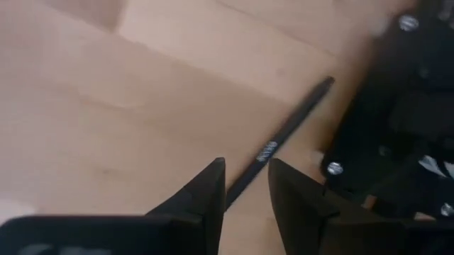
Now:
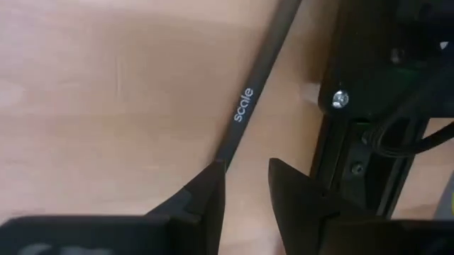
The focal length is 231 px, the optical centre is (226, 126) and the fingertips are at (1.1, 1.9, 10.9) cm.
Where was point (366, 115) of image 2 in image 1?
[353, 185]
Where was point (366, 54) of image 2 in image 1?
[360, 142]
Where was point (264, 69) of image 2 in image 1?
[285, 134]
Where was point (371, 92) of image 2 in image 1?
[359, 170]
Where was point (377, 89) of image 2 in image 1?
[364, 169]
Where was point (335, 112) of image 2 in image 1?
[330, 176]
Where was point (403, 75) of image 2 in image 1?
[387, 164]
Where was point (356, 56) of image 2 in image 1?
[353, 141]
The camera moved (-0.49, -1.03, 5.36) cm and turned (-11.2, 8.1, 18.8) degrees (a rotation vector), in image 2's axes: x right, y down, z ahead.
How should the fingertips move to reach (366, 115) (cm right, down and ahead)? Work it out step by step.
Same point in image 1: (353, 185)
Lens distortion: small
Without the rotation = (353, 185) rotated by (11.2, -8.1, -18.8) degrees = (316, 102)
Shift in x = 316 - 366 = -50 px
Pixels from centre = 316 - 226 = 90 px
Depth = (focal length * move right - pixels from centre * move ahead) / shift = (231 * (-0.49) - 90 * 5.36) / (-50) = (-113.19 - 482.4) / (-50) = -595.59 / (-50) = 11.9 cm
Right of the camera = (x - centre x) * depth / focal length = (366 - 226) * 11.9 / 231 = 7.2 cm
Down from the camera = (y - centre y) * depth / focal length = (115 - 126) * 11.9 / 231 = -0.6 cm
From the fingertips = (right, down, depth) - fingertips = (7.2, -0.6, 11.9) - (1.1, 1.9, 10.9) = (6.1, -2.5, 1.0) cm
If I closed now, would that point be between the fingertips? no
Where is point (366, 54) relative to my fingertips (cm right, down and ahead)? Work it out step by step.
Same point in image 1: (360, 142)
Lens distortion: small
Without the rotation = (360, 142) rotated by (11.2, -8.1, -18.8) degrees = (313, 61)
Shift in x = 313 - 366 = -53 px
Pixels from centre = 313 - 226 = 87 px
Depth = (focal length * move right - pixels from centre * move ahead) / shift = (231 * (-0.49) - 87 * 5.36) / (-53) = (-113.19 - 466.32) / (-53) = -579.51 / (-53) = 10.9 cm
Right of the camera = (x - centre x) * depth / focal length = (366 - 226) * 10.9 / 231 = 6.6 cm
Down from the camera = (y - centre y) * depth / focal length = (54 - 126) * 10.9 / 231 = -3.4 cm
From the fingertips = (right, down, depth) - fingertips = (6.6, -3.4, 10.9) - (1.1, 1.9, 10.9) = (5.5, -5.3, 0.0) cm
If I closed now, would that point be between the fingertips? no
